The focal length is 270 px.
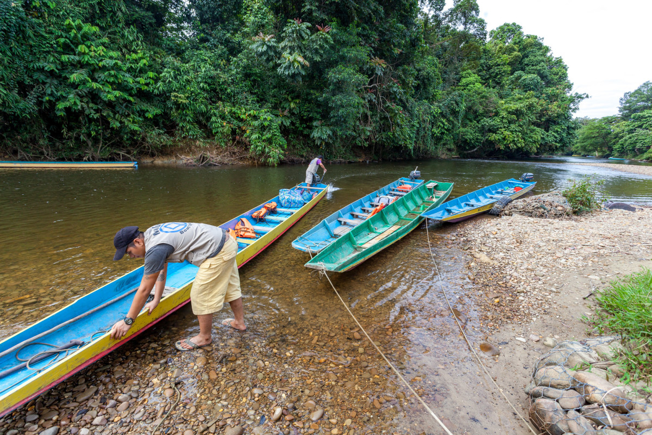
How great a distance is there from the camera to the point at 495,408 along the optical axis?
2.80 m

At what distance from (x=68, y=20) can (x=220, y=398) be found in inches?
744

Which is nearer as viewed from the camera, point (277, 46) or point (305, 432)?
point (305, 432)

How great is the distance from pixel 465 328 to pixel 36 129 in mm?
21824

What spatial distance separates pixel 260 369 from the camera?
3.24 meters

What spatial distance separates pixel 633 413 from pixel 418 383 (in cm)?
174

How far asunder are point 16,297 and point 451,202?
10742mm

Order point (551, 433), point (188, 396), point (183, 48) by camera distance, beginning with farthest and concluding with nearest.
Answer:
point (183, 48) > point (188, 396) > point (551, 433)

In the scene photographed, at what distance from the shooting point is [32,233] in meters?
6.48

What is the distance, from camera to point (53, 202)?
8.81m

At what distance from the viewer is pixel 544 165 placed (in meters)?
25.9

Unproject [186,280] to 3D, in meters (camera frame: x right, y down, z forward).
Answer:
(-2.33, 1.06, 4.48)

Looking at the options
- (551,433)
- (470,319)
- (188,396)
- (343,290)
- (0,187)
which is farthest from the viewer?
(0,187)

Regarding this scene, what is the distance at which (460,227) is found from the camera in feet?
27.4

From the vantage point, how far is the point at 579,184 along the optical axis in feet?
31.0

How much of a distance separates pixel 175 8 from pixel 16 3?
11.0 metres

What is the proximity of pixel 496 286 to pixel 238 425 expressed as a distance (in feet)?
15.4

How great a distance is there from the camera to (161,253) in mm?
2666

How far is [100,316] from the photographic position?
358 cm

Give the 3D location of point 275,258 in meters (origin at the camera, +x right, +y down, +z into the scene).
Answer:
(-1.17, 0.93, 6.18)

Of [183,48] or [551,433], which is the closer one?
[551,433]

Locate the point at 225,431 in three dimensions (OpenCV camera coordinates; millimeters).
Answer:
(-937, 1988, 2502)

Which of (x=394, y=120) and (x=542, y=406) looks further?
(x=394, y=120)
